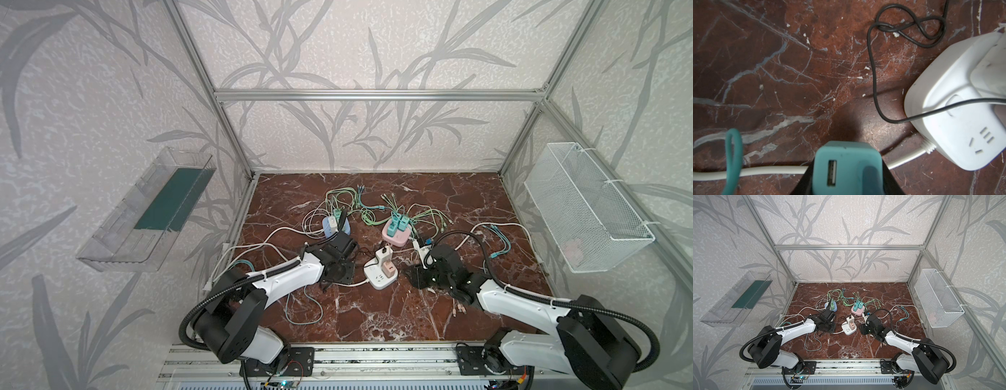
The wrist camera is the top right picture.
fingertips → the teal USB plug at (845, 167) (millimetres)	34
